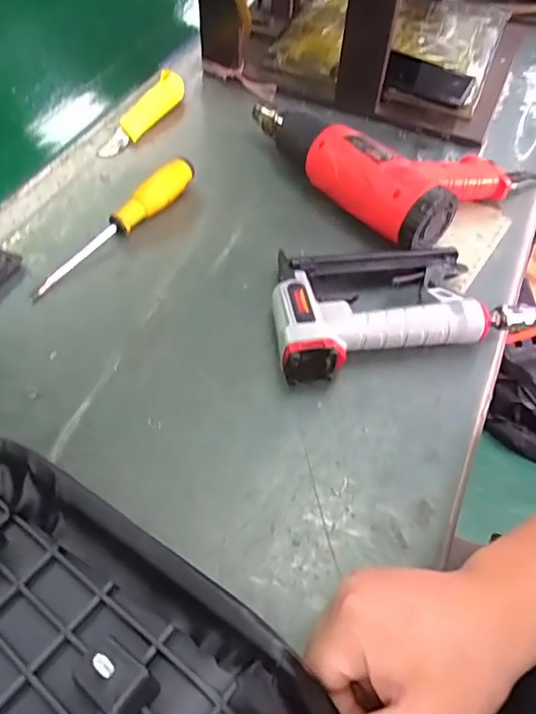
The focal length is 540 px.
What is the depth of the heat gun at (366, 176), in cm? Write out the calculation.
Endpoints: (253, 117), (512, 183)
Physical size: about 30.8 cm
Size in the image = sqrt((512 - 253)^2 + (183 - 117)^2) = 267 px
Depth = focal length * physical size / size in the image = 540 * 30.8 / 267 = 62.3 cm
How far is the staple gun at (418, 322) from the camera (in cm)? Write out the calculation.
Endpoints: (277, 342), (490, 312)
Physical size: about 19.9 cm
Size in the image = sqrt((490 - 277)^2 + (342 - 312)^2) = 215 px
Depth = focal length * physical size / size in the image = 540 * 19.9 / 215 = 50.0 cm
